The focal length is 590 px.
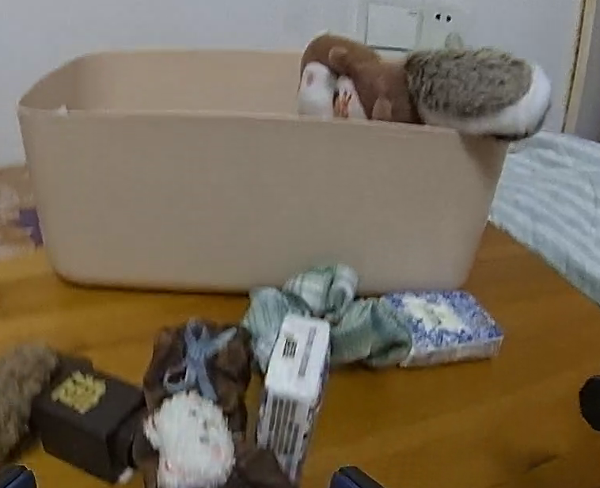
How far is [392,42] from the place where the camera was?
676 millimetres

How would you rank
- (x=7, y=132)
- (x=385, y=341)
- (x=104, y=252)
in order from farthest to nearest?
(x=7, y=132) > (x=104, y=252) > (x=385, y=341)

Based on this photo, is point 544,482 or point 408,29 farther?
point 408,29

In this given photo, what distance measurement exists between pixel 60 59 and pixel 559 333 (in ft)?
1.629

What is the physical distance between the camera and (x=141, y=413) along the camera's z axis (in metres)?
0.231

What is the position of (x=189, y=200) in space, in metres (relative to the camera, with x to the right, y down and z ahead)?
(-0.060, -0.025, 0.321)

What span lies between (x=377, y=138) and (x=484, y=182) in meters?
0.077

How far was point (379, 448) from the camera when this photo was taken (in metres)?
0.268

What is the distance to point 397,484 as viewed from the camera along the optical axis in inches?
9.83

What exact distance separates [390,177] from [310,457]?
15.4 cm

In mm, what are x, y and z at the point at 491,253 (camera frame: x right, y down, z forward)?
(157, 4, 467)

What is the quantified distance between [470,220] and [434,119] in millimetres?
67

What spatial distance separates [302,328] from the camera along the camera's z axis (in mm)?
235

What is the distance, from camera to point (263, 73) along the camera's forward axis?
1.601 ft

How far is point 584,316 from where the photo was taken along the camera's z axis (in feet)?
1.316

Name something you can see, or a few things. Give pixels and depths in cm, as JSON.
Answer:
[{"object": "wooden table", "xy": [464, 451], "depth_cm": 27.2}, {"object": "beige plastic bin", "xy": [250, 197], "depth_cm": 32.2}, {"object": "dark brown box", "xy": [84, 419], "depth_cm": 22.0}]

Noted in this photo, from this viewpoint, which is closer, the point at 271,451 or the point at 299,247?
the point at 271,451

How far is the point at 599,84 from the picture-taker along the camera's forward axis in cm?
84.2
